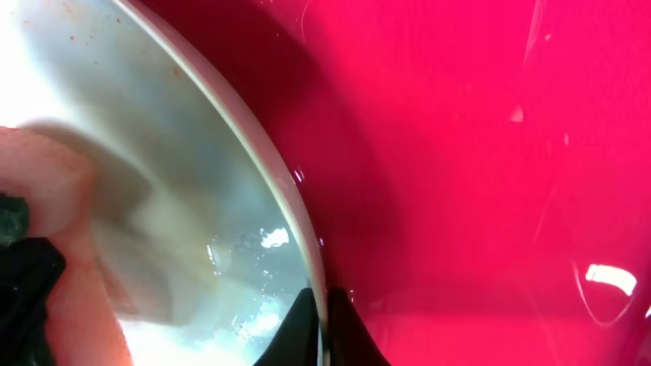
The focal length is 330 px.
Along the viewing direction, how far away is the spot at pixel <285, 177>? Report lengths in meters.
0.084 m
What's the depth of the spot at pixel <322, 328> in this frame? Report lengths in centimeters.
8.4 cm
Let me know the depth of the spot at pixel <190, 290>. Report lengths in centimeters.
10.8 cm
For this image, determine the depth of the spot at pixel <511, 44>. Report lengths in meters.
0.062 m
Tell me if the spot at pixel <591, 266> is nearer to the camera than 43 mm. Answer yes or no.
No
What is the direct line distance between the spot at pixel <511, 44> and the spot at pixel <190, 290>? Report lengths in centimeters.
11.0 cm
